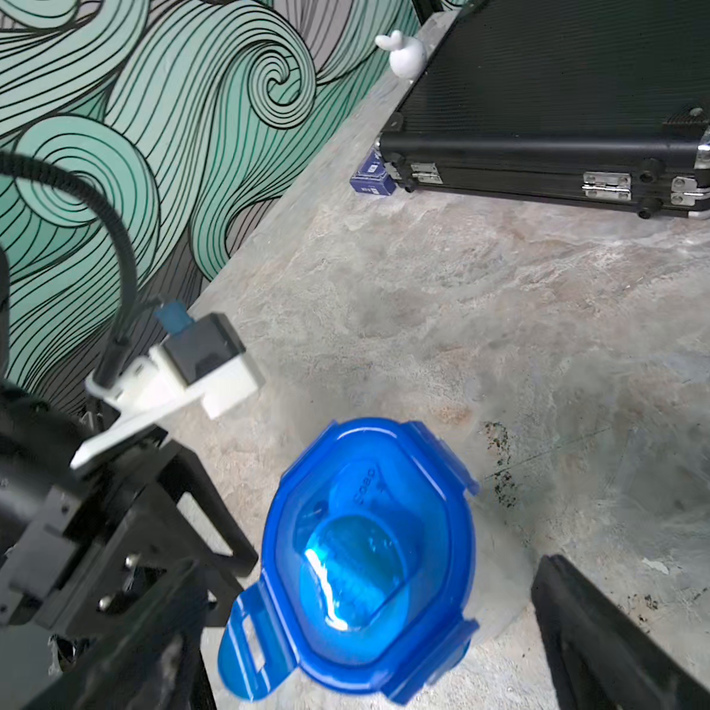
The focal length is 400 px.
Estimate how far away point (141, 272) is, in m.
0.60
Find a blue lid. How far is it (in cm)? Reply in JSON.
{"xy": [357, 597], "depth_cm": 13.9}
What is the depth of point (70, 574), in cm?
17.7
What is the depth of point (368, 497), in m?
0.15
